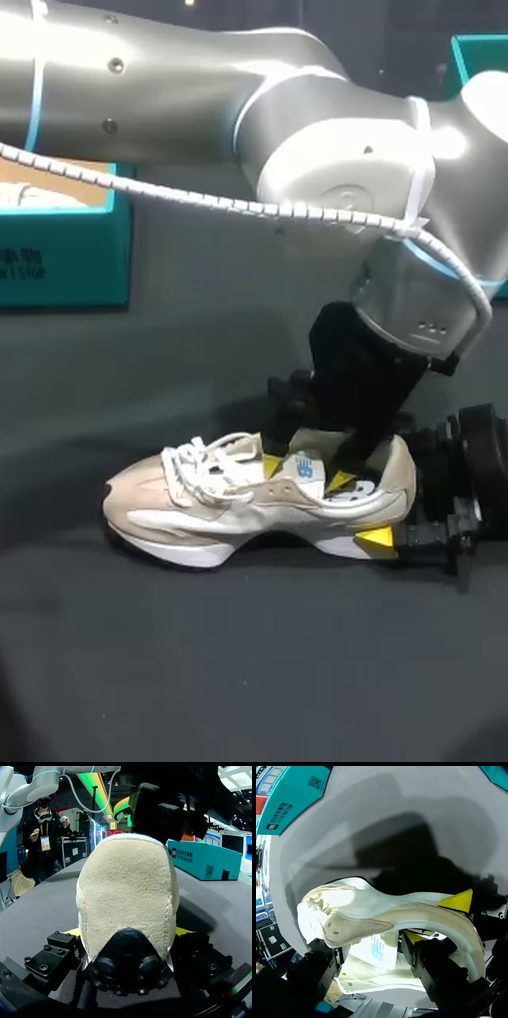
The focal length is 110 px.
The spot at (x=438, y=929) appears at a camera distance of 2.8 inches.
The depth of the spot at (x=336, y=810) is 6.6 inches.
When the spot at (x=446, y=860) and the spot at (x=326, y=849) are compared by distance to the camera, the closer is the spot at (x=446, y=860).
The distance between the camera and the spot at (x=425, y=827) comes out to 4.9 inches.
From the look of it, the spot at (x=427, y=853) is 5.1 inches from the camera.
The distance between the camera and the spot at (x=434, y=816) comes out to 4.5 inches.
